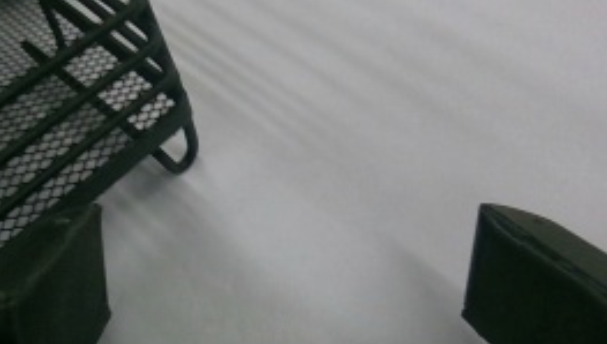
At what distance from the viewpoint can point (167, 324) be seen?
0.368 feet

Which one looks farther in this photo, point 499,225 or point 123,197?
point 123,197

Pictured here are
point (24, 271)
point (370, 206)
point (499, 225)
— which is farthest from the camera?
point (370, 206)

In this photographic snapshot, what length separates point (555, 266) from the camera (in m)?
0.07

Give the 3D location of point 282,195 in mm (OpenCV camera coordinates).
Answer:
(-6, 6, 130)

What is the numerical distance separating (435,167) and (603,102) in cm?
5.0

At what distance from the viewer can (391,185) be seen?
0.431 feet

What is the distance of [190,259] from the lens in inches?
4.76

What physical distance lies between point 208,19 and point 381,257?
0.10 metres

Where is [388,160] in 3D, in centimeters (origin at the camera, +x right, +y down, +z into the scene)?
(2.2, -0.3, 13.5)

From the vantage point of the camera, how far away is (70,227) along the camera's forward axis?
77mm

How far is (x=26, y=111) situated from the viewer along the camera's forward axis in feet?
0.48

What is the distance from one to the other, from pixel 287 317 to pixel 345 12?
0.10 m

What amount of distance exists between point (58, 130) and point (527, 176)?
128 mm

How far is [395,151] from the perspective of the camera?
0.14 meters

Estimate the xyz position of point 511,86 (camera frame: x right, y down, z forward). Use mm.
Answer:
(57, -23, 148)

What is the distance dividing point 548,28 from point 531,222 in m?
0.10

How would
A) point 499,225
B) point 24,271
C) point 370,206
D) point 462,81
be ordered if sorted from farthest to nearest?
1. point 462,81
2. point 370,206
3. point 499,225
4. point 24,271

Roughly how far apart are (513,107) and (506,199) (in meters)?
0.03

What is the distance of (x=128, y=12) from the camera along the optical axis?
0.09m

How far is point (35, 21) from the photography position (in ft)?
0.55

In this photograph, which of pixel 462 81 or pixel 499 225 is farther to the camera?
pixel 462 81

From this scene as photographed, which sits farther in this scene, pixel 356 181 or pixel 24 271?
pixel 356 181
